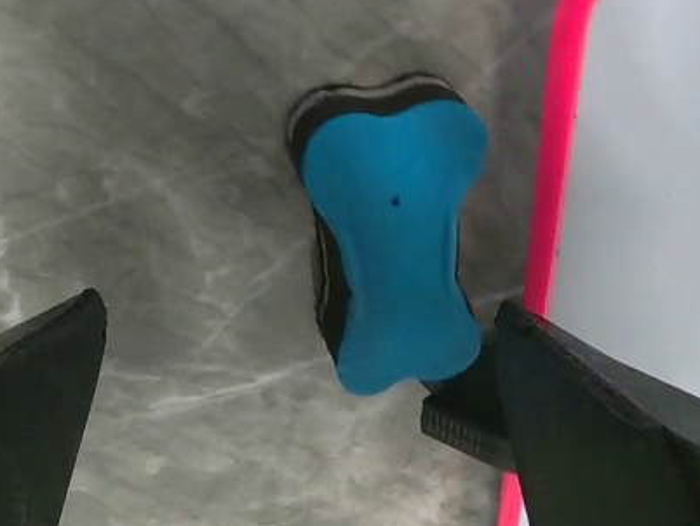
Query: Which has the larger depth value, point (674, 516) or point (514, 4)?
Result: point (514, 4)
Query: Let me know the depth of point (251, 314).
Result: roughly 17.1 cm
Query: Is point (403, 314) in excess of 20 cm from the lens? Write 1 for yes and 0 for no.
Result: 0
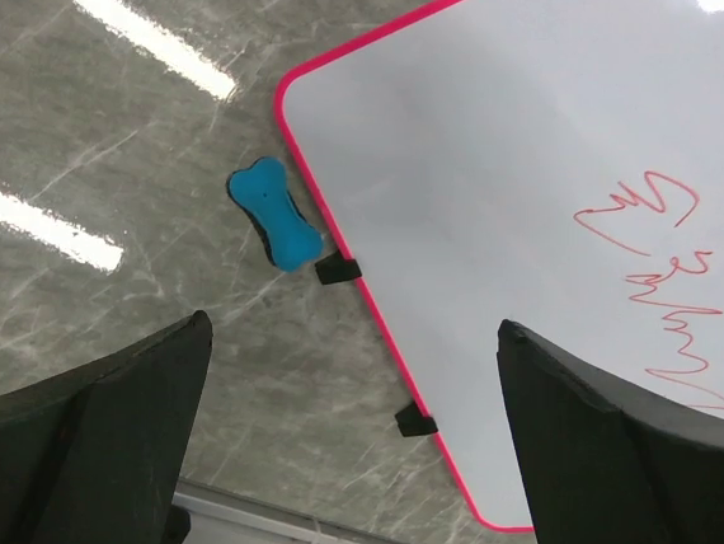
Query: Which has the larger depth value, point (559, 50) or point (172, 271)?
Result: point (172, 271)
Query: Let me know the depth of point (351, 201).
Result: roughly 31.5 cm
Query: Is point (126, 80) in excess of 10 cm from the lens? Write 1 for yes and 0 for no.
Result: 1
